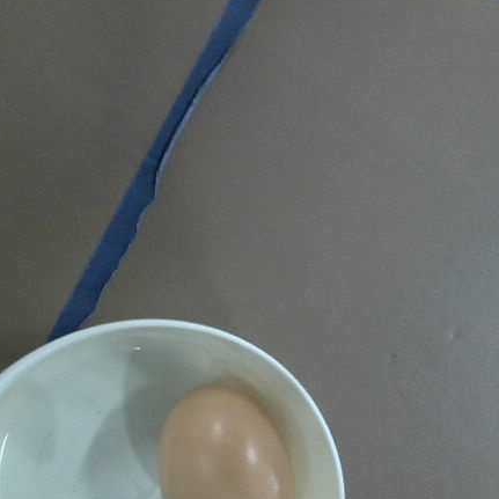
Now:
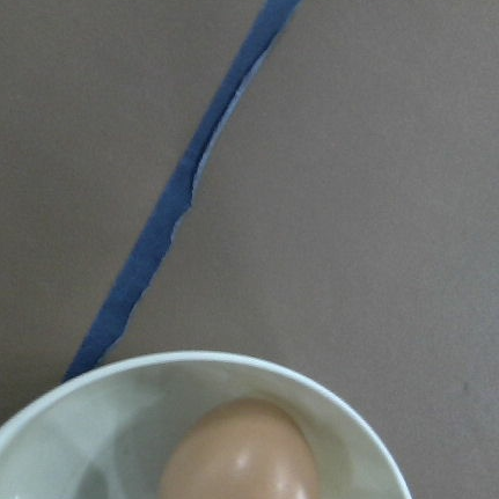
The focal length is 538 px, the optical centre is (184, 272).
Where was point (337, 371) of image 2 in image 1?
[282, 342]
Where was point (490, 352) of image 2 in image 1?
[415, 327]
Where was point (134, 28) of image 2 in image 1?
[104, 43]
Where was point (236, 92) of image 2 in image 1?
[193, 99]
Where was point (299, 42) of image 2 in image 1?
[248, 56]
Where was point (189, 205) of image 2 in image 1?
[152, 198]
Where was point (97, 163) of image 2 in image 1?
[71, 161]
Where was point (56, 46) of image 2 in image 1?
[35, 59]
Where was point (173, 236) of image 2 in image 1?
[138, 225]
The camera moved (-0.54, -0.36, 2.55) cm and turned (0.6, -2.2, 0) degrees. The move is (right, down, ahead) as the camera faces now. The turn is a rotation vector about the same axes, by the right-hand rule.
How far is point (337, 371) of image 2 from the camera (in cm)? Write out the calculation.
Same point in image 1: (282, 342)
Lens distortion: small
With the camera's turn undone = (282, 342) rotated by (-0.6, 2.2, 0) degrees = (304, 348)
Shift in x = 304 - 337 = -33 px
Pixels from centre = 304 - 184 = 120 px
Depth = (focal length * move right - pixels from centre * move ahead) / shift = (538 * (-0.54) - 120 * 2.55) / (-33) = (-290.52 - 306) / (-33) = -596.52 / (-33) = 18.1 cm
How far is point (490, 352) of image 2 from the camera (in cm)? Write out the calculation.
Same point in image 1: (415, 327)
Lens distortion: small
With the camera's turn undone = (415, 327) rotated by (-0.6, 2.2, 0) degrees = (440, 334)
Shift in x = 440 - 490 = -50 px
Pixels from centre = 440 - 184 = 256 px
Depth = (focal length * move right - pixels from centre * move ahead) / shift = (538 * (-0.54) - 256 * 2.55) / (-50) = (-290.52 - 652.8) / (-50) = -943.32 / (-50) = 18.9 cm
